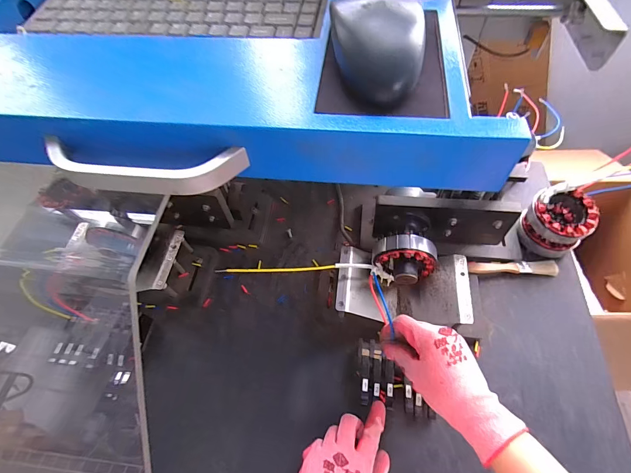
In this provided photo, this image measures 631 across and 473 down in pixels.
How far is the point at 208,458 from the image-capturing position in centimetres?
42.6

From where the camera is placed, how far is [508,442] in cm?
27.5

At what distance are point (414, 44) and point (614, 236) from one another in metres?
1.19

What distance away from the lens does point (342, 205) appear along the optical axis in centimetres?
60.8

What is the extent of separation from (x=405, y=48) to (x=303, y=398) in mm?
428

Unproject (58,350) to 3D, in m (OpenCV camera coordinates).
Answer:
(-0.353, 0.156, 0.466)

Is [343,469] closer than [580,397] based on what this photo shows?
Yes

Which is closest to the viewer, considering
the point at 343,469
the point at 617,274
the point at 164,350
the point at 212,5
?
the point at 212,5

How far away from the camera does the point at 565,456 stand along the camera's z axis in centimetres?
40.4

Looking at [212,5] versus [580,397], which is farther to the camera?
[580,397]

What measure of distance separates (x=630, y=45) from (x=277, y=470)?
1.45 metres

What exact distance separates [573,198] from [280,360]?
0.51 m

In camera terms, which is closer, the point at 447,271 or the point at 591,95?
the point at 447,271

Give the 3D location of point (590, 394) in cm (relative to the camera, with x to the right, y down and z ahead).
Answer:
(36.3, 20.9, 43.3)

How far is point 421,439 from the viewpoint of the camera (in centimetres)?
41.6

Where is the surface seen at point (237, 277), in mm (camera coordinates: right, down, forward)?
(-129, 67, 550)

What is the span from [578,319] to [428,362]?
1.025 ft

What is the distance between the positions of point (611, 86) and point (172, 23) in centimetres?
139.3

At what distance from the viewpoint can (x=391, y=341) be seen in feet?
1.26

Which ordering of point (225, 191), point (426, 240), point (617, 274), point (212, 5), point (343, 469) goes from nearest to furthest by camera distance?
1. point (212, 5)
2. point (343, 469)
3. point (426, 240)
4. point (225, 191)
5. point (617, 274)

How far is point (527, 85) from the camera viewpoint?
110.6 centimetres

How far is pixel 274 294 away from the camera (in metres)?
0.53

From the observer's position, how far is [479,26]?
45.3cm
